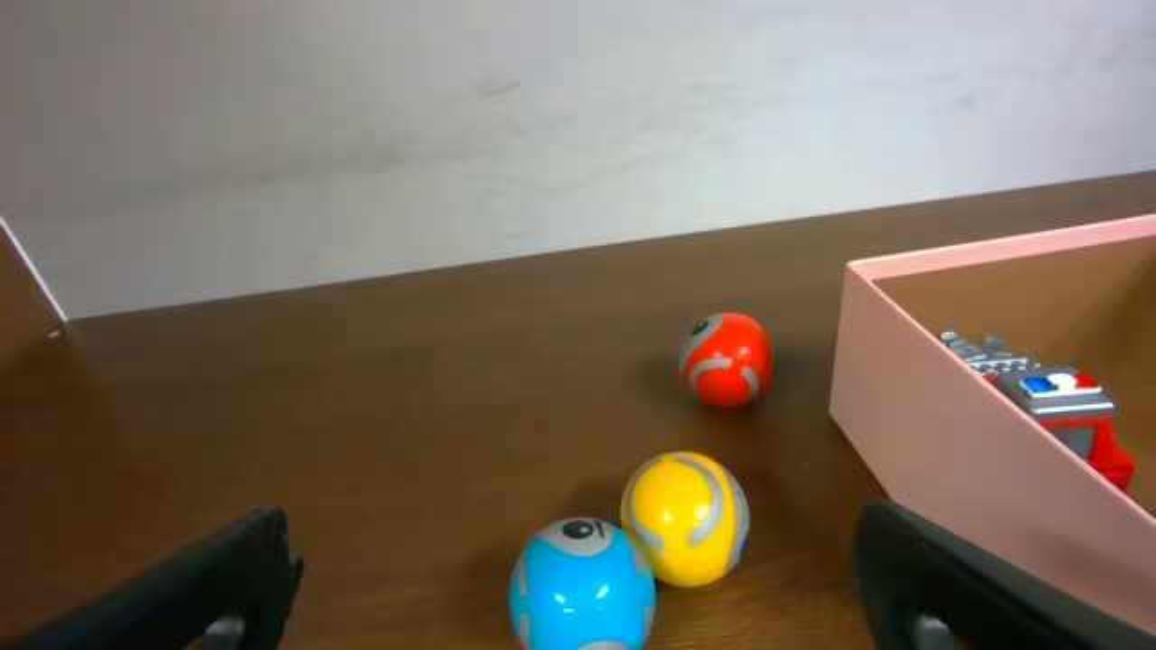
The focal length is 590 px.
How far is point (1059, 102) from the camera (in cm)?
57.3
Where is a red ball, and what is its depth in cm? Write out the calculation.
Location: (728, 358)
Opposite edges: (680, 359), (772, 359)
Size in pixels = 772 - 680 = 92 px
Real size ≈ 5.5 cm
Depth = focal length · real size / size in pixels = 590 · 5.5 / 92 = 35.3 cm
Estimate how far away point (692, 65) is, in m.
0.546
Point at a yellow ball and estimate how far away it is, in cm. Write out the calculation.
Location: (683, 499)
Opposite edges: (652, 461), (725, 573)
Size in pixels = √((725 - 652)² + (573 - 461)²) = 134 px
Real size ≈ 5.6 cm
Depth = focal length · real size / size in pixels = 590 · 5.6 / 134 = 24.7 cm
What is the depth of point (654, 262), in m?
0.573
